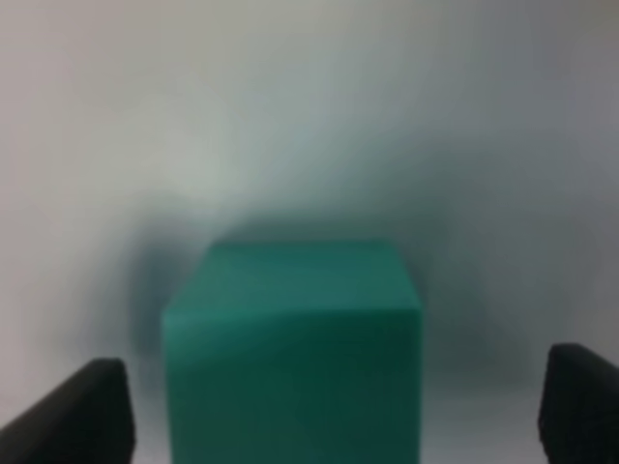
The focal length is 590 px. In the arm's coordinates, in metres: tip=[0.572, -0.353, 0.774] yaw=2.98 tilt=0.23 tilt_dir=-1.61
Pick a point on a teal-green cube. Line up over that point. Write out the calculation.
Teal-green cube: pixel (295, 349)
Going straight down, the gripper lands at: (323, 379)
Error right in the picture ≈ -0.005 m
Error up in the picture ≈ 0.012 m
Picture right, in the arm's axes = (cos(yaw), sin(yaw)) = (cos(2.98), sin(2.98)) = (-0.987, 0.161)
Picture up, in the arm's axes = (-sin(yaw), cos(yaw)) = (-0.161, -0.987)
Move = error right × picture right + error up × picture up = -0.005 × (-0.987, 0.161) + 0.012 × (-0.161, -0.987) = (0.003, -0.013) m
Goal = tip + move = (0.572, -0.353) + (0.003, -0.013) = (0.575, -0.366) m
Distance to move = √(0.003² + (-0.013)²) = 0.013 m
Lined up before moving (within 0.02 m)? 0.013 < 0.02, so yes
